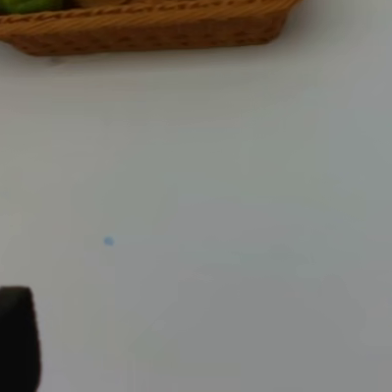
Query: tcp to the tan basket near 143,29 along the approach axis, how far
Result: The tan basket near 143,29 lies ahead of the gripper tips, along the gripper axis, by 39.0 cm.
Query: Which way is the tan basket near 143,29 from the gripper, left or right?
Result: The tan basket near 143,29 is positioned to the gripper's left.
